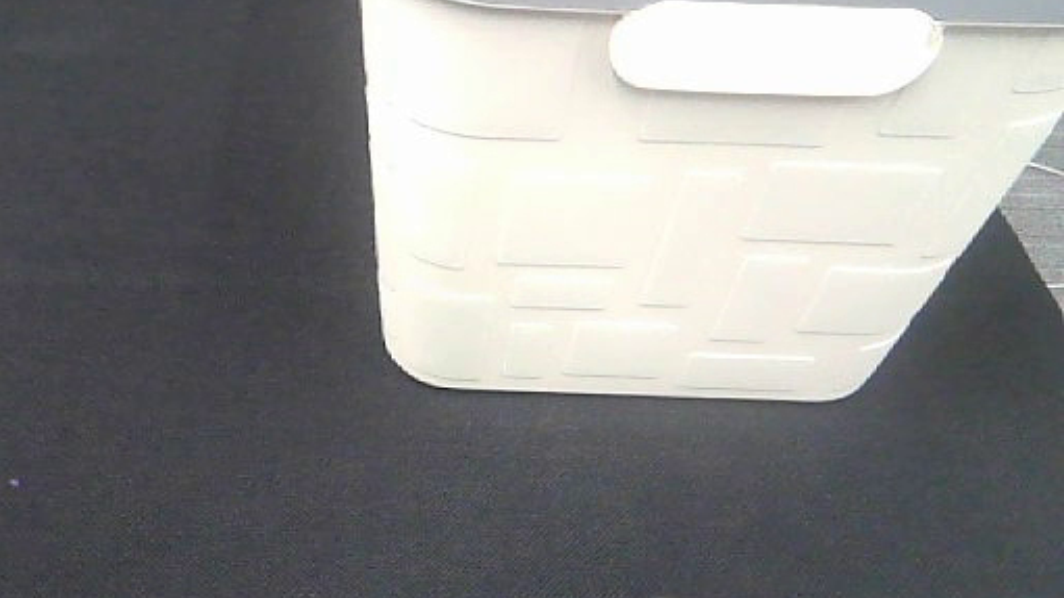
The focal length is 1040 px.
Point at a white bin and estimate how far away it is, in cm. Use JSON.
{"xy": [648, 234], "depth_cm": 36.2}
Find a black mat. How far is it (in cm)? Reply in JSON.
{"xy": [46, 255], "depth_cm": 49.1}
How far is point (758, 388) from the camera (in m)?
0.433
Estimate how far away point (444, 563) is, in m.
0.393
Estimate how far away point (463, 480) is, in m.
0.418
